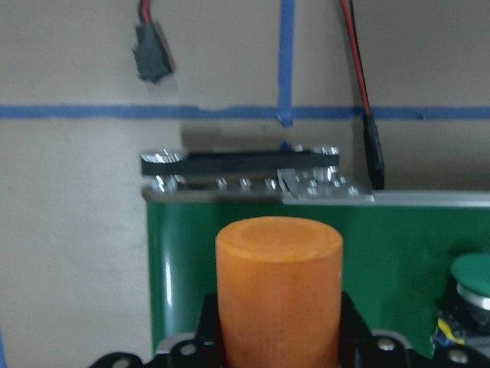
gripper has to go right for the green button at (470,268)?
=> Yes
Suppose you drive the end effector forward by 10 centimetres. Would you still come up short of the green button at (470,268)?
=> No
